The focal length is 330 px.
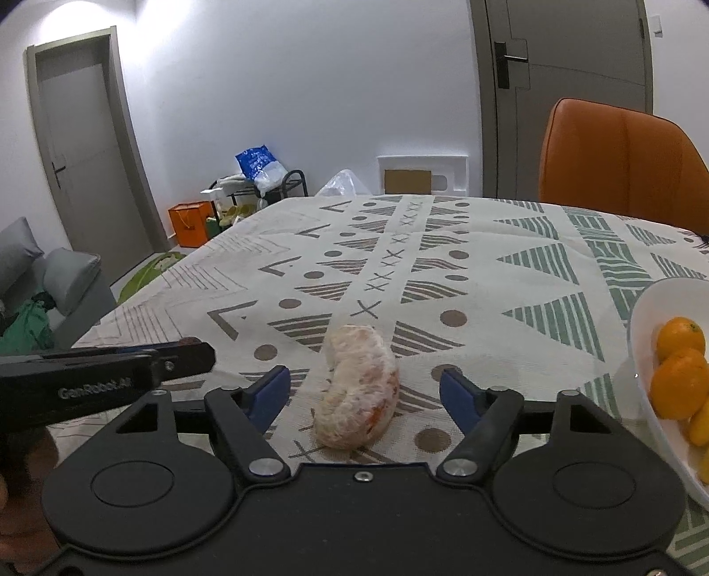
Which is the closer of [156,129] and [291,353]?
[291,353]

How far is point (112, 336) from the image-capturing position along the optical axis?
26.4 centimetres

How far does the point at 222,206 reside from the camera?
1.93 metres

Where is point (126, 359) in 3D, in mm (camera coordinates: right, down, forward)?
(-93, 26, 103)

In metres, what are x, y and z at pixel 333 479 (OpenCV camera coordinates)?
(-0.006, 0.034, 0.054)

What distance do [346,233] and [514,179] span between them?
1.38 metres

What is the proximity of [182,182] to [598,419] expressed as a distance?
274.0 centimetres

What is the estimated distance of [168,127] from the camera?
1953mm

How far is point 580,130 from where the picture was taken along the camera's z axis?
1.605ft

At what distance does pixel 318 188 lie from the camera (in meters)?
1.85

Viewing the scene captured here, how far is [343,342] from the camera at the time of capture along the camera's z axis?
0.21m

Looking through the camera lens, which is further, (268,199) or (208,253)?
(268,199)

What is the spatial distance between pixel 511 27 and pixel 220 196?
1866 millimetres

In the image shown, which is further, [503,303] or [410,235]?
[410,235]

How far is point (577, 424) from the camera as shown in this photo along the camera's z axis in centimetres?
7.2

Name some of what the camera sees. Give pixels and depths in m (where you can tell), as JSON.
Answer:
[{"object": "white bowl", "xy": [647, 354]}, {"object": "orange chair", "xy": [621, 160], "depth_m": 0.496}]

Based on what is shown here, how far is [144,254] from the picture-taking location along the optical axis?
2.29 metres

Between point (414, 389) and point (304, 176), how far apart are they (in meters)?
1.85
